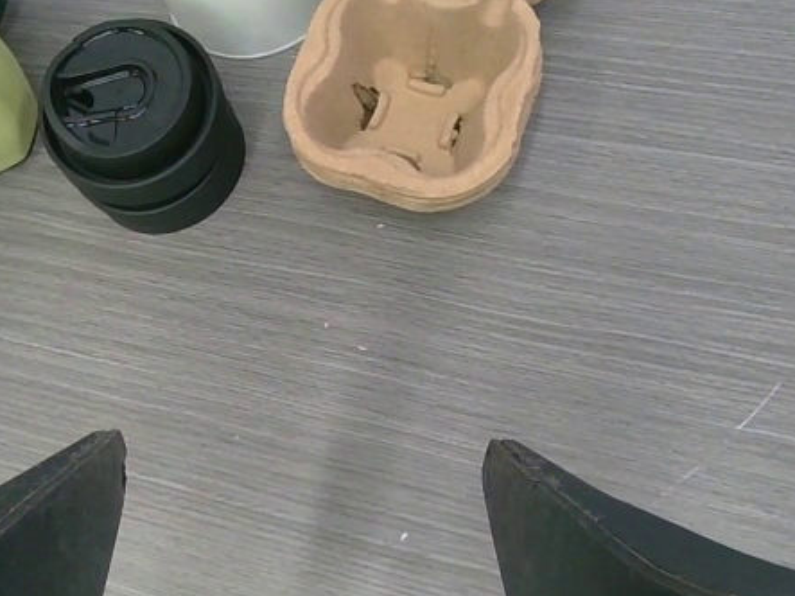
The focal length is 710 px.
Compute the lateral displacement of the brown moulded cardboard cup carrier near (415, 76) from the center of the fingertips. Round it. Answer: 5 centimeters to the right
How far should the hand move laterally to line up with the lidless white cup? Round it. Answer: 3 centimeters to the left
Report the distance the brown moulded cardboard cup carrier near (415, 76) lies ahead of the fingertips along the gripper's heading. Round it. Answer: 25 centimeters
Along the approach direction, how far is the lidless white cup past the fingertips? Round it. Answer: 29 centimeters
